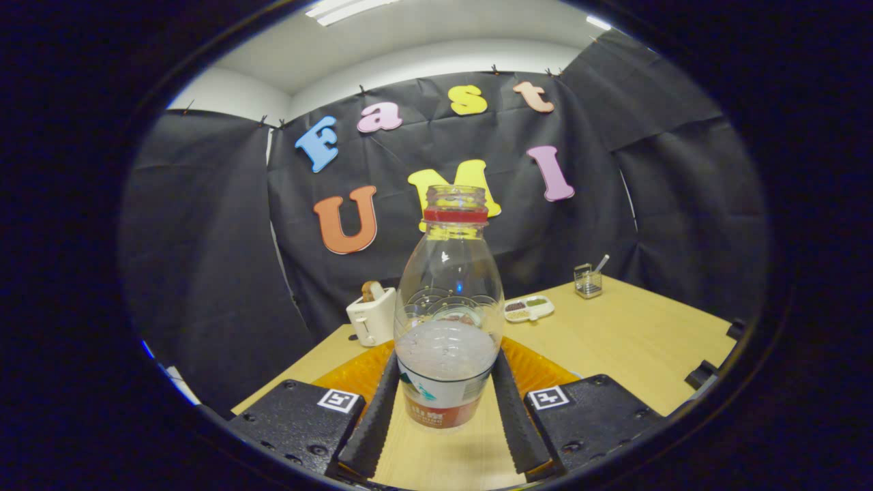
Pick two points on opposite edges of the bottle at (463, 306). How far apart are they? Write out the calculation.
Physical span: about 5.3 cm
Opposite edges: (395, 306), (502, 306)
Span in pixels = 502 - 395 = 107 px
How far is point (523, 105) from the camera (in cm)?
86.6
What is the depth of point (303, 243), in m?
0.897
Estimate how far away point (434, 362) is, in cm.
9.1
